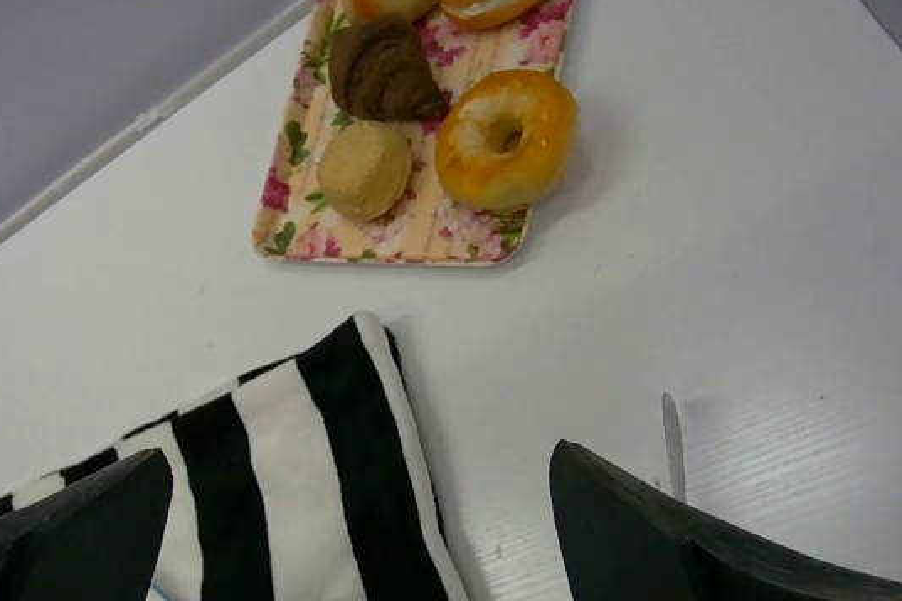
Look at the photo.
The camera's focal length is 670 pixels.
In the camera's frame, moving the striped cloth seen at (263, 457) to where the dark brown pastry seen at (382, 73) is takes 8.0 centimeters to the right, 25.6 centimeters up and 0.3 centimeters back.
The bread is, relative to the gripper in this image, on the right.
The bread lies, in relation to the round tan bun, on the right side of it in the image.
Vertical direction in the photo, the striped cloth seen at (263, 457) to the round tan bun: up.
The bread is the target; the vertical direction the striped cloth seen at (263, 457) needs to travel in the image is up.
